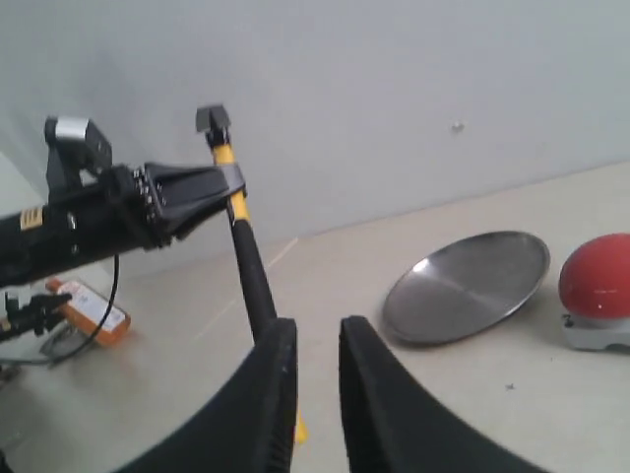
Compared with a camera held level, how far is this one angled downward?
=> 16 deg
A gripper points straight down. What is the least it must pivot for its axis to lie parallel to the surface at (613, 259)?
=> 74 deg
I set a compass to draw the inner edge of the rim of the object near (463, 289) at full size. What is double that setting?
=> 0.179 meters
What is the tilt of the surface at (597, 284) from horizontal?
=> 41 deg
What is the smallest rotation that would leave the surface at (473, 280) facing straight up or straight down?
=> 3 deg
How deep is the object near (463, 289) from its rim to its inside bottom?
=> 0.014 meters
